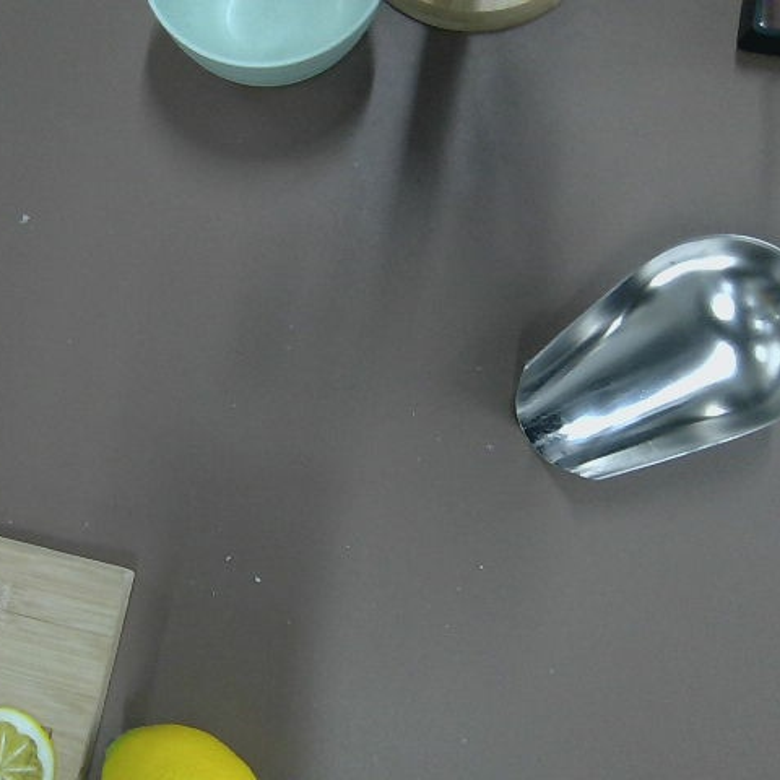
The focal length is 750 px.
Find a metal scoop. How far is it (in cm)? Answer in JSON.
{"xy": [686, 361], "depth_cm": 37.5}
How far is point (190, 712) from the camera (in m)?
0.392
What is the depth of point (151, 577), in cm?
40.5
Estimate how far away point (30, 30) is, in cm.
45.9
